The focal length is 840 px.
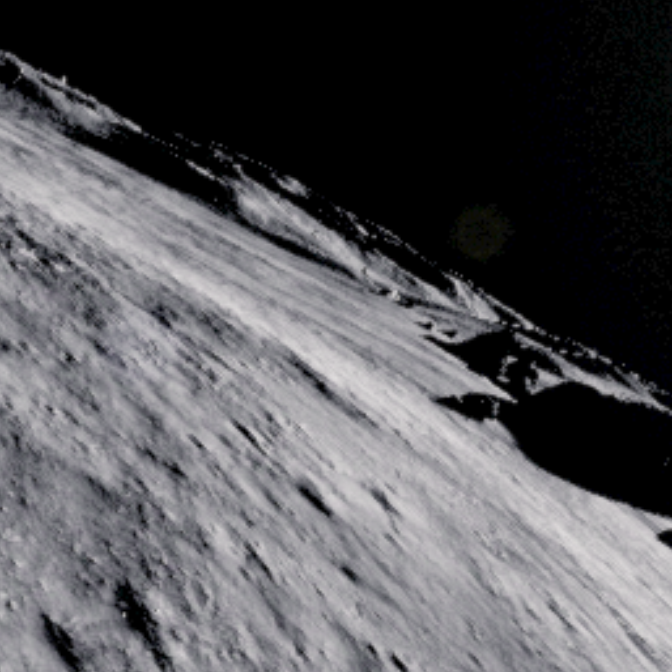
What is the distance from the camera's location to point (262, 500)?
1471 cm

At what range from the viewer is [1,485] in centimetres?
1022

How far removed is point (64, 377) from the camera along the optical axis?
47.7 ft

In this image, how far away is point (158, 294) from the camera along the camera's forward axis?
2618 centimetres

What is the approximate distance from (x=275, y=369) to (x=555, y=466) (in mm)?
27414

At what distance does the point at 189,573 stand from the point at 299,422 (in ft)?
32.6

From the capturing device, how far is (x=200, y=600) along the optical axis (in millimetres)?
10567

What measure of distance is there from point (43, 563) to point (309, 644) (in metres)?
3.80

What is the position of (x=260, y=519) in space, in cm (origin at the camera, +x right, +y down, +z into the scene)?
(-124, 297, 1388)

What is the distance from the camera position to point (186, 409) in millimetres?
16718

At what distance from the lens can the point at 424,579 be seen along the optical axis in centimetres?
1596

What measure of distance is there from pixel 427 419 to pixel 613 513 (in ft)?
56.8

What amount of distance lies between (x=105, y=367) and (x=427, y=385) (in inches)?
1292

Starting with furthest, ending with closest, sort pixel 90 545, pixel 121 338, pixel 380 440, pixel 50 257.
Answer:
pixel 380 440, pixel 50 257, pixel 121 338, pixel 90 545

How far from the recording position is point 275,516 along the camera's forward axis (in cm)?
1418

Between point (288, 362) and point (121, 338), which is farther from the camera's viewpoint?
point (288, 362)

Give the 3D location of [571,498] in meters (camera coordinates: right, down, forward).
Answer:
(11.16, 7.63, 40.29)

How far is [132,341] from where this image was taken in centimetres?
1902

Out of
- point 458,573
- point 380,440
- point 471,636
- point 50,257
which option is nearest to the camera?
point 471,636

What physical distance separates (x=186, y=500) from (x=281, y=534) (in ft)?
6.30

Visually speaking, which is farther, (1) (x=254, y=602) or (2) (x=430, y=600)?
(2) (x=430, y=600)

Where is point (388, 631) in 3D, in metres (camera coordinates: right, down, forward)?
(0.80, 4.51, 13.15)

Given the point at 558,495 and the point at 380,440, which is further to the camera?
the point at 558,495
